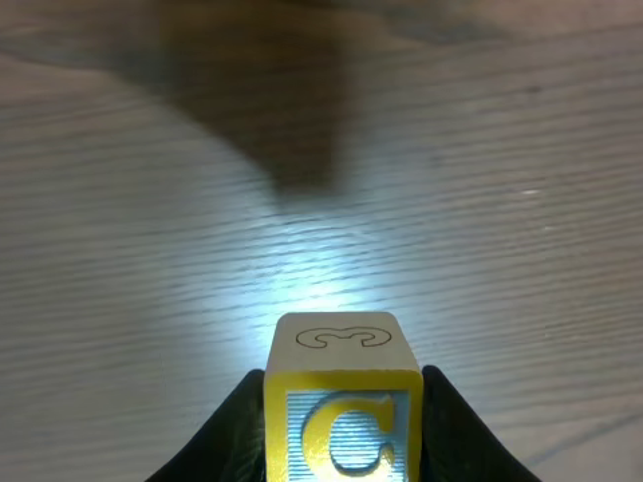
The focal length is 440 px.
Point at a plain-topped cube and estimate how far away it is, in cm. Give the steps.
Location: (344, 380)
Edges: (264, 396), (421, 396)
Span in pixels = 421 − 264 = 157 px
Actual span ≈ 2.8 cm
Distance from the camera = focal length × actual span ÷ span in pixels = 440 × 2.8 ÷ 157 = 7.8 cm
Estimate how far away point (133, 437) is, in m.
0.178
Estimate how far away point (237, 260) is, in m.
0.152
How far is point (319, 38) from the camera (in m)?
0.127
